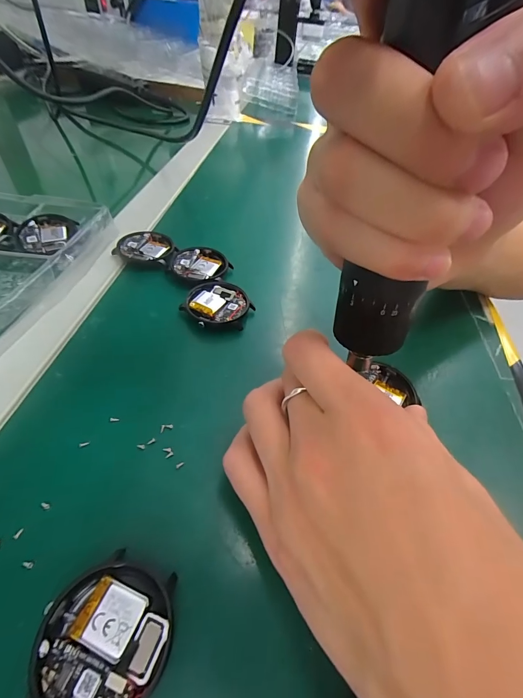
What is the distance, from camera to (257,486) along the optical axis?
0.428ft

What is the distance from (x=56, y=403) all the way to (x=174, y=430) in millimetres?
67

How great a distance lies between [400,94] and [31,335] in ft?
0.769

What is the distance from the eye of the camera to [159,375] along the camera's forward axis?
20.1 centimetres

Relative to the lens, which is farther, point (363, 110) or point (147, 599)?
point (147, 599)

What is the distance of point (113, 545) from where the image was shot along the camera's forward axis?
0.136m

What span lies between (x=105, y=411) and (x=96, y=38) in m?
0.719

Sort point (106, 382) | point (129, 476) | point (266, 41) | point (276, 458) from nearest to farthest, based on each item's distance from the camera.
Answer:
point (276, 458) < point (129, 476) < point (106, 382) < point (266, 41)

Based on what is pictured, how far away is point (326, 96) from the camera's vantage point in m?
0.089

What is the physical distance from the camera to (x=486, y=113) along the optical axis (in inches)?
2.94

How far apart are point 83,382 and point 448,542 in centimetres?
18.8

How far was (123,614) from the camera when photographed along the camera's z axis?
118 mm

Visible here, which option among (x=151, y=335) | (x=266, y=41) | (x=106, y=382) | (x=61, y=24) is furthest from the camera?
(x=266, y=41)

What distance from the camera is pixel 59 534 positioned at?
13.8 centimetres

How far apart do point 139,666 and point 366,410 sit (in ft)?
0.375

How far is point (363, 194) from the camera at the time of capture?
0.317 ft

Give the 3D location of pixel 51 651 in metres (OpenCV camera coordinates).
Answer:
(-0.071, 0.102, 0.110)

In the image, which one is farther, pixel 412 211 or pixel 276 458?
pixel 276 458

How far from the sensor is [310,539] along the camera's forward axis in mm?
102

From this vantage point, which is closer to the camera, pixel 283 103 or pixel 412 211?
pixel 412 211

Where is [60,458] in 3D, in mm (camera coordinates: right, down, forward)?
(-98, 53, 158)

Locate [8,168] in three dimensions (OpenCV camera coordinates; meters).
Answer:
(-0.549, -0.393, 0.708)
